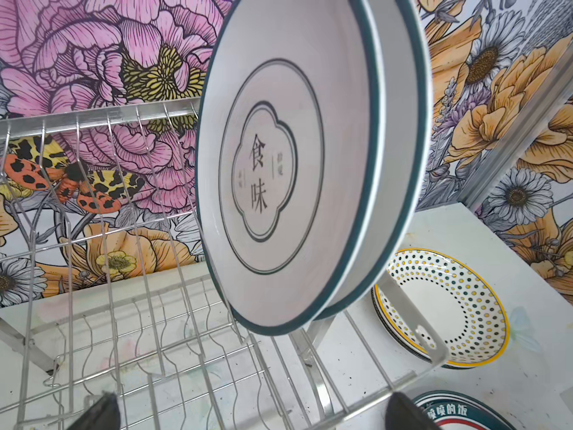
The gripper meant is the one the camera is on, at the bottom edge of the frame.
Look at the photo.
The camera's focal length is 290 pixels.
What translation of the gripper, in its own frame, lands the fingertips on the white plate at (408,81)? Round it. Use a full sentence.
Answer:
Measured from the fingertips in the gripper frame, the white plate at (408,81) lies 5 centimeters right, 9 centimeters up and 5 centimeters forward.
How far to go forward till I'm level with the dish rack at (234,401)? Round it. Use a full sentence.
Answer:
In the pointing direction, the distance still to close between the jaws and the dish rack at (234,401) is 21 centimeters.
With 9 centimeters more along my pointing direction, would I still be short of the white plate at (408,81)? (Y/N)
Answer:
N
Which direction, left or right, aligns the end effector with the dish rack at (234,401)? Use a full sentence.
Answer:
To line up with the dish rack at (234,401), the gripper must shift left.
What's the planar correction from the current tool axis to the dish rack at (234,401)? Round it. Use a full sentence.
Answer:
Aligning the claw with the dish rack at (234,401) in the gripper frame takes 2 centimeters left and 28 centimeters down.
